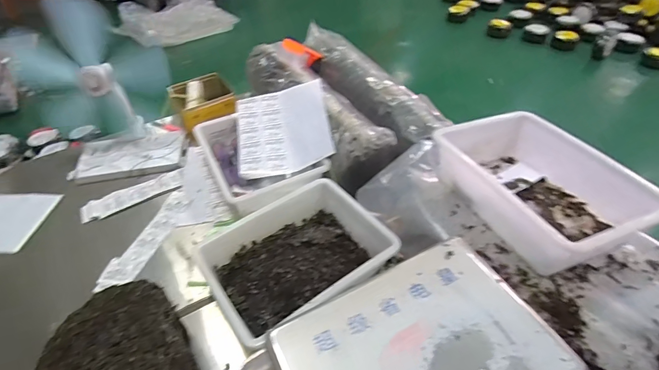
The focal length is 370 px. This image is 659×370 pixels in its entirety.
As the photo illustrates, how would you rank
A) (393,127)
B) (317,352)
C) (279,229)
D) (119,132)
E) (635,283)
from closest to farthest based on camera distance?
(317,352) → (635,283) → (279,229) → (393,127) → (119,132)

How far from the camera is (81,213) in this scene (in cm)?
102.2

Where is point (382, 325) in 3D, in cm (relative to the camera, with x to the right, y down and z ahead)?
(6.9, 18.4, 48.9)

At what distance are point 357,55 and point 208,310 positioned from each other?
935 mm

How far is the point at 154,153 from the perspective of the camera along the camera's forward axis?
3.833 feet

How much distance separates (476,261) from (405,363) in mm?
191

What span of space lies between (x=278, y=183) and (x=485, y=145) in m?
0.52

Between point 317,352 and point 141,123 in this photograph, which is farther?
point 141,123

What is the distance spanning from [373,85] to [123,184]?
2.701 ft

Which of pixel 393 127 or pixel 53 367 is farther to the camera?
pixel 393 127

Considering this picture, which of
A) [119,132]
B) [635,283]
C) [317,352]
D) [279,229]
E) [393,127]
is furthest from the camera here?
[119,132]

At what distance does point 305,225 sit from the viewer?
0.93 metres

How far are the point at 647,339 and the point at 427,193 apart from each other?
1.395ft

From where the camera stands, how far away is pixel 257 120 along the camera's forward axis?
3.765 ft

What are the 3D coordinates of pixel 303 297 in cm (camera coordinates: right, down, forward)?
(-5.1, 22.3, 73.9)

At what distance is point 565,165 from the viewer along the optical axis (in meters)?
0.81

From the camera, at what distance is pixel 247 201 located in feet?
3.13

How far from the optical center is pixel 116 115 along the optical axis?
117.8cm

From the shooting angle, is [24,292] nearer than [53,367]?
No

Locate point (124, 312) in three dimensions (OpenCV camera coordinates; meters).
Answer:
(-0.308, 0.192, 0.562)

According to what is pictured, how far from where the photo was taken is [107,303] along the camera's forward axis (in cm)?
66.7

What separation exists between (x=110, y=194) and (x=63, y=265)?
0.22 m

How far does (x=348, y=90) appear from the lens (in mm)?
1249
